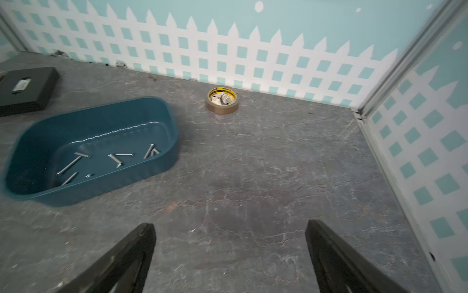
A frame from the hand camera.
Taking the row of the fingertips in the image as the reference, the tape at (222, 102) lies above it.
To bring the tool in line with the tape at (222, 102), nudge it left.
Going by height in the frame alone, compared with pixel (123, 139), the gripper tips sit lower.
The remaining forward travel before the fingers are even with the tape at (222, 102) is 386 mm.
